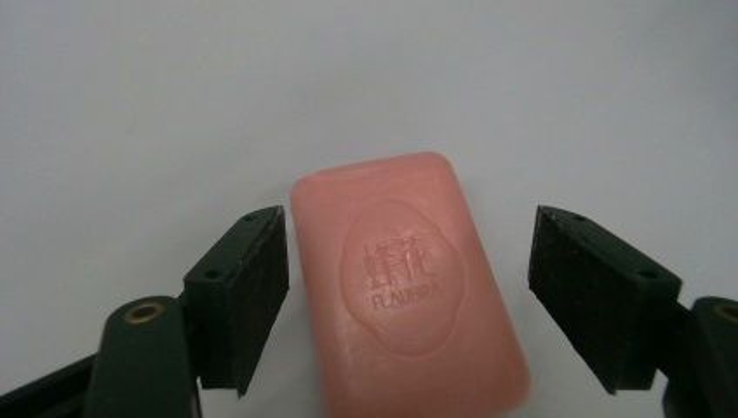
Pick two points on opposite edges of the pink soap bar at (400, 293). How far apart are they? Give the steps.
True span: about 5.0 cm
Edge pixels: (310, 309), (494, 278)
Span in the image = sqrt((494 - 310)^2 + (309 - 278)^2) = 187 px
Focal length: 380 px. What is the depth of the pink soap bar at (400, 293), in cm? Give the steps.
Distance from the camera = focal length * true span / span in the image = 380 * 5.0 / 187 = 10.2 cm
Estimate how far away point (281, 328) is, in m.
0.122
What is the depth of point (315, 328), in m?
0.100
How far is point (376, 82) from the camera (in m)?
0.167
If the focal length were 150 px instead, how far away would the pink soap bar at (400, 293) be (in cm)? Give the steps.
Distance from the camera = focal length * true span / span in the image = 150 * 5.0 / 187 = 4.0 cm
